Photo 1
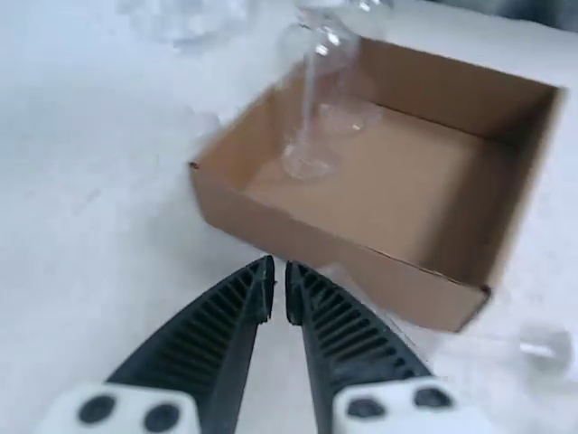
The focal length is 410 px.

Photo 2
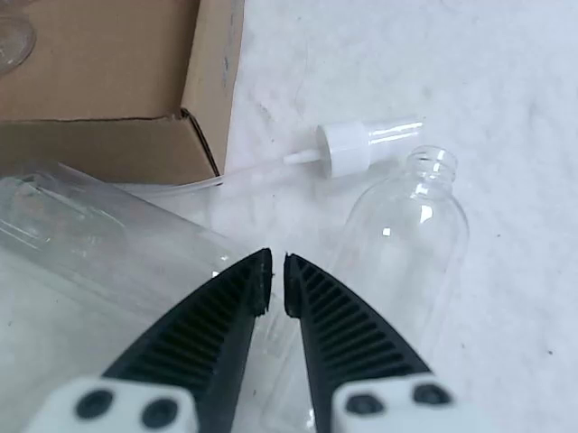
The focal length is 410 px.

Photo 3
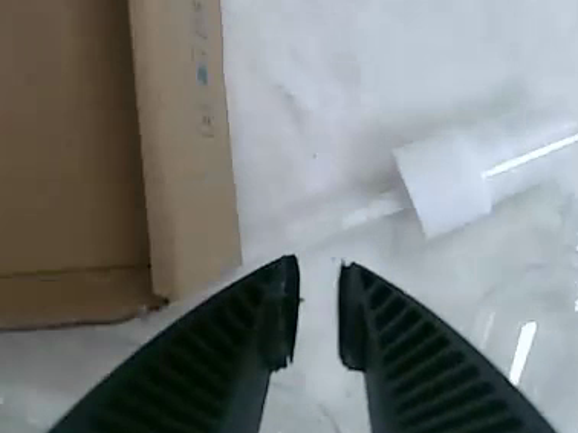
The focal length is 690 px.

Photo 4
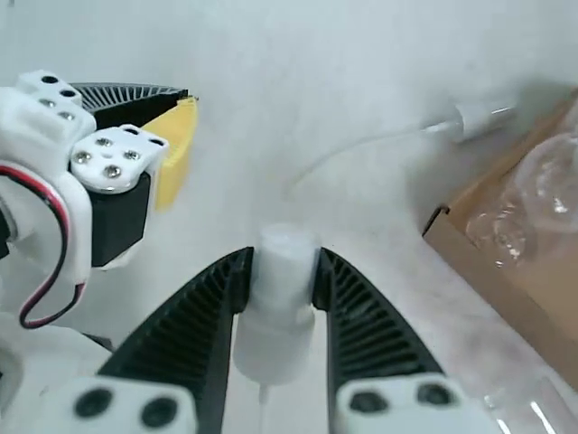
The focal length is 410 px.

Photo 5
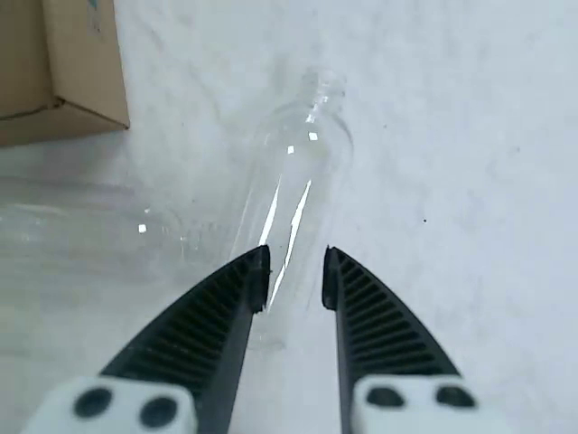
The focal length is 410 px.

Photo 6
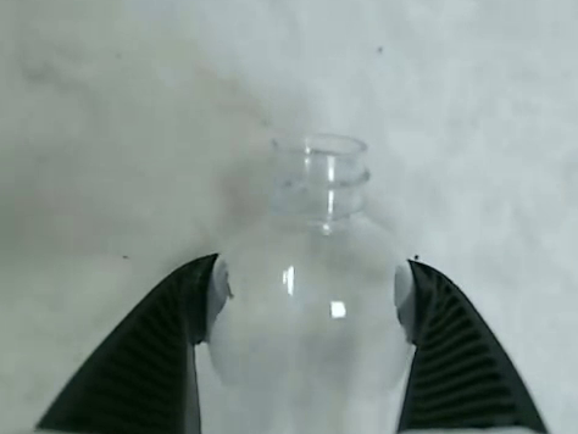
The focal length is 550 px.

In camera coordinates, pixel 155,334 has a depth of 0.106 m.
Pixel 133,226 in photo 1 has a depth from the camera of 0.256 m.
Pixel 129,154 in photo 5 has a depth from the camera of 0.196 m.
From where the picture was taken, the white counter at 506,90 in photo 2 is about 0.200 m away.
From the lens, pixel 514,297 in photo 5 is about 0.195 m away.
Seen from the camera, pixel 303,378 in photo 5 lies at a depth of 0.194 m.
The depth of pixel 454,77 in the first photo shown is 0.284 m.
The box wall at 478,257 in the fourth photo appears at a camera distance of 0.213 m.
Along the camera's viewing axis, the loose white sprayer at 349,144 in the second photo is 0.176 m out.
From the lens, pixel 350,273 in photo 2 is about 0.166 m away.
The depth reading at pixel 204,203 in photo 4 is 0.268 m.
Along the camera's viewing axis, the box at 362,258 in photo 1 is 0.194 m out.
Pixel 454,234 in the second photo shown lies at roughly 0.172 m from the camera.
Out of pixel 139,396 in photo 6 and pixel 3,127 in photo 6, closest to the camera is pixel 139,396 in photo 6.
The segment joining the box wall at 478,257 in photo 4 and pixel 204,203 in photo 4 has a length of 0.168 m.
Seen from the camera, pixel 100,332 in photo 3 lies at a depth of 0.191 m.
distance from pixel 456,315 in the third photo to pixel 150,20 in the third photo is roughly 0.103 m
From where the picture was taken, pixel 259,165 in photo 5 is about 0.196 m away.
